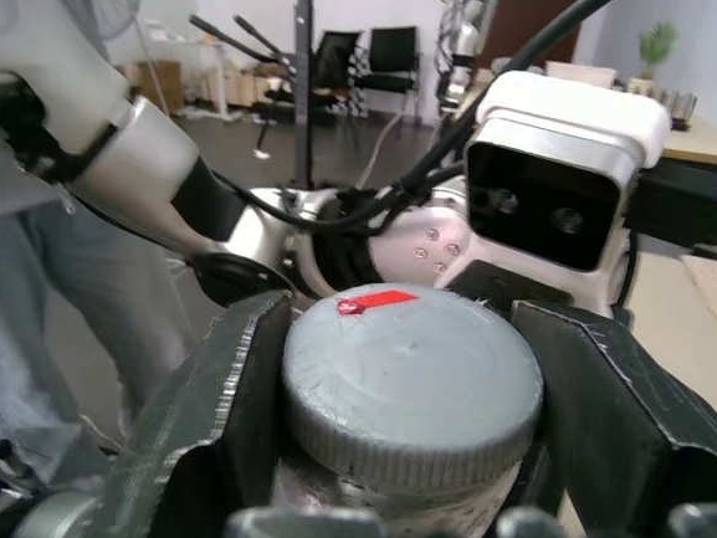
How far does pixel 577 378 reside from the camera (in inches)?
2.90

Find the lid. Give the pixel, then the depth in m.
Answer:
(411, 385), 0.077 m

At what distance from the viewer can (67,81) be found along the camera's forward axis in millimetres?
228

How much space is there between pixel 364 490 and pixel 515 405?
1.03 inches

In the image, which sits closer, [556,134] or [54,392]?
[556,134]

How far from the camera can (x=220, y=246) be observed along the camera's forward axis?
289 mm

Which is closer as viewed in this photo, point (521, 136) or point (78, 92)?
point (521, 136)

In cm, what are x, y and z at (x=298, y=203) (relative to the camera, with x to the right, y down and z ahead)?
(-3.6, -4.0, 30.2)

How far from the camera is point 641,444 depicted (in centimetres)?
6.1

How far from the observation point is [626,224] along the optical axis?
0.12 m

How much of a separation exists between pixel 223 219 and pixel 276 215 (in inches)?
1.28

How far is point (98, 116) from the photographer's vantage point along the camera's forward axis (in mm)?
241

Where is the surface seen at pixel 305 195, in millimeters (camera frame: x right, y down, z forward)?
(-33, -45, 303)

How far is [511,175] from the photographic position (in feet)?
0.41

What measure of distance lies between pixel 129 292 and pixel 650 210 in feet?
2.97

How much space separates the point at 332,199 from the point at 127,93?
0.12m

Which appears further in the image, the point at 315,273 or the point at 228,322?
the point at 315,273

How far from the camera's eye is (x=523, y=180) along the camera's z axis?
122 mm
